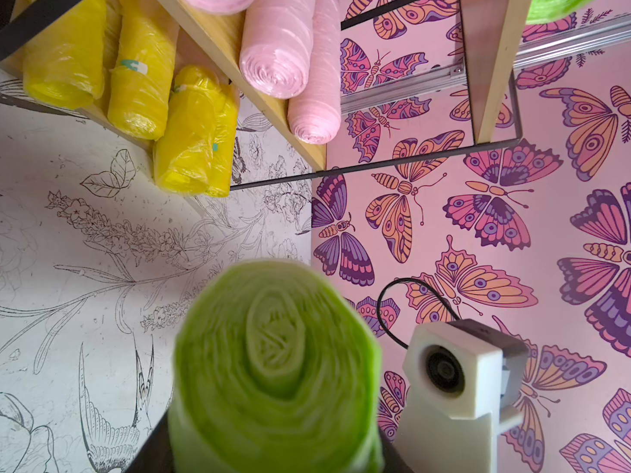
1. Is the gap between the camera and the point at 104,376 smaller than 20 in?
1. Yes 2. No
1
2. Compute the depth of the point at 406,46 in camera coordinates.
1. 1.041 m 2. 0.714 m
2
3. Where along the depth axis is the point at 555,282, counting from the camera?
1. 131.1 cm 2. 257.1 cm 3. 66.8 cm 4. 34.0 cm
3
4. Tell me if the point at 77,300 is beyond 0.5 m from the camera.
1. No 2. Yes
1
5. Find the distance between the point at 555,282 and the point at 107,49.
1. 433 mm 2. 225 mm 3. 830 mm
3
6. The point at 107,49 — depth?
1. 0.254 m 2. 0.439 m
1
